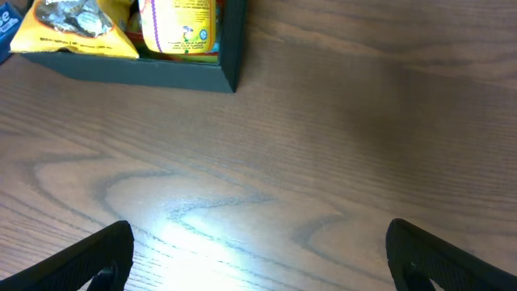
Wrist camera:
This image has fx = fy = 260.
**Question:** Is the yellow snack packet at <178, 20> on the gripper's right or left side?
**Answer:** left

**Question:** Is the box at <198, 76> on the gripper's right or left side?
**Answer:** left

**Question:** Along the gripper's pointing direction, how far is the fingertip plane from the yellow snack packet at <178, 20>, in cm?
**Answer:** ~15 centimeters

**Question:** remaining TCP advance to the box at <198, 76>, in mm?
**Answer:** ~188 millimeters

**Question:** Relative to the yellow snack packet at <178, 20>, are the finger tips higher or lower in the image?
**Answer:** lower

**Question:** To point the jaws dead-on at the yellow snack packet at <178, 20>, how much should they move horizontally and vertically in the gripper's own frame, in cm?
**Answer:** 6 centimeters to the left; 7 centimeters up

